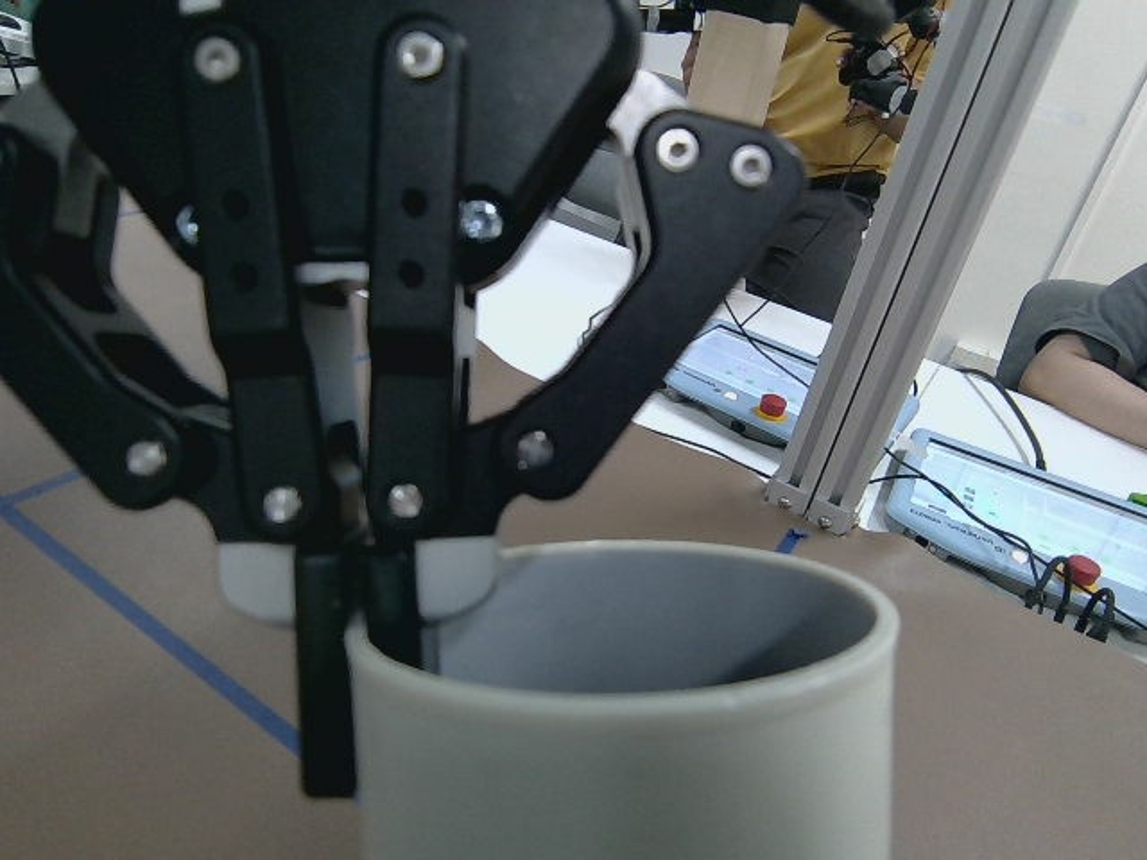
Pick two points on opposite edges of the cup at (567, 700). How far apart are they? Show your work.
Actual size ≈ 6.9 cm
Edges: (355, 700), (891, 700)
Size in the image = 891 − 355 = 536 px
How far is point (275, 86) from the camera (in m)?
0.103
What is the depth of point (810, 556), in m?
0.600
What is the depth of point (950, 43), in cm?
47.3
